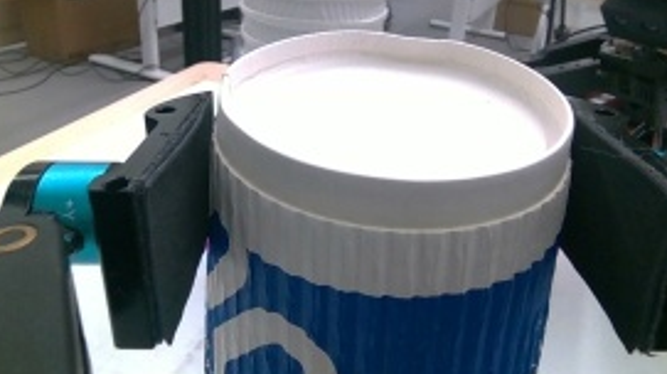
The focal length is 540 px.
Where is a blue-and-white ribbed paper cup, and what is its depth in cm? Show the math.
Position in the image: (392, 136)
Edges: (218, 222), (555, 238)
Span in the image = √((555 − 218)² + (238 − 222)²) = 337 px
True span ≈ 5.3 cm
Distance from the camera = focal length × true span / span in the image = 540 × 5.3 / 337 = 8.5 cm
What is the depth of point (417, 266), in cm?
7.3
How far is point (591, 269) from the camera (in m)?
0.088
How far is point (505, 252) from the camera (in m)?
0.076
